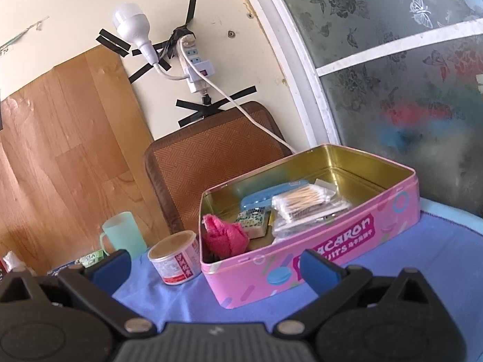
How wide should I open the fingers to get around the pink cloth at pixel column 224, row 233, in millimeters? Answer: 63 millimeters.
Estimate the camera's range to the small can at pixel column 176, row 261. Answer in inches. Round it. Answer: 14 inches.
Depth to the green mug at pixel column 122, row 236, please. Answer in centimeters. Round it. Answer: 55 centimeters.
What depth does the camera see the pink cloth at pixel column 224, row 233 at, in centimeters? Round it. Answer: 37 centimeters.
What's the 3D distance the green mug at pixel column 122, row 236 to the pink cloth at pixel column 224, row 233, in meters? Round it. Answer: 0.30 meters.
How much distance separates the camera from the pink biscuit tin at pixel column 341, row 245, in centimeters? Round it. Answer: 26 centimeters.
